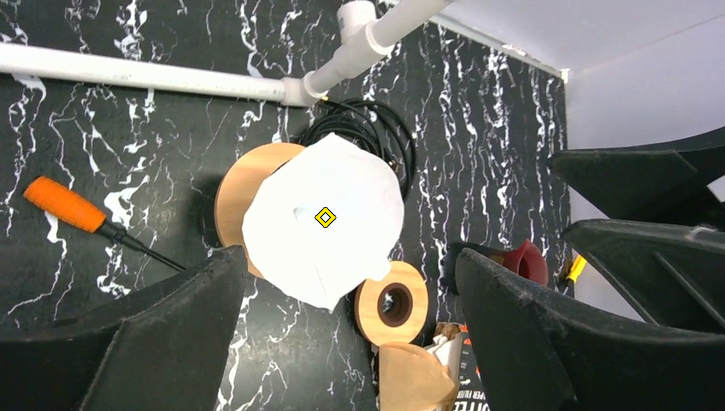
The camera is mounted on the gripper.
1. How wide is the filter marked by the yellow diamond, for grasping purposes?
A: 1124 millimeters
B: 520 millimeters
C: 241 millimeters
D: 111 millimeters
D
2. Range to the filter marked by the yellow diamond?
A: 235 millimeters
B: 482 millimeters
A
